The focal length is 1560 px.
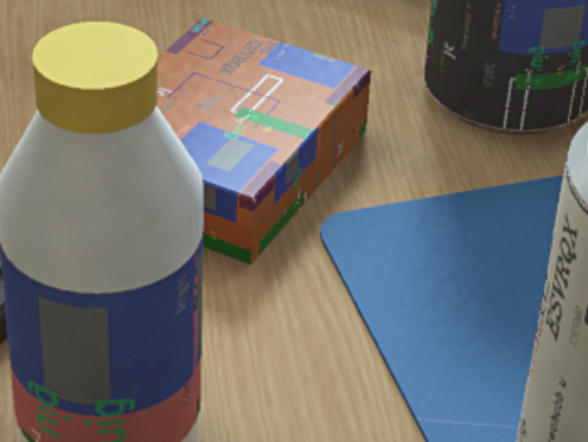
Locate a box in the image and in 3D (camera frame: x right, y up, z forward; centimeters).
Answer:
(258, 127), at (-1.2, 3.2, 53.2)

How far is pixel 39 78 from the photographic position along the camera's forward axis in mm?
369

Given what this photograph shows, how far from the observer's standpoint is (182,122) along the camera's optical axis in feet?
1.747

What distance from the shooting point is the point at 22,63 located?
608 millimetres

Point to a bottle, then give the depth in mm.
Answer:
(101, 270), 383 mm

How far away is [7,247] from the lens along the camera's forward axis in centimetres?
39.3

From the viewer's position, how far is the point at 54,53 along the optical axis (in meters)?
0.374

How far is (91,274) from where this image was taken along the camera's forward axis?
0.383 metres
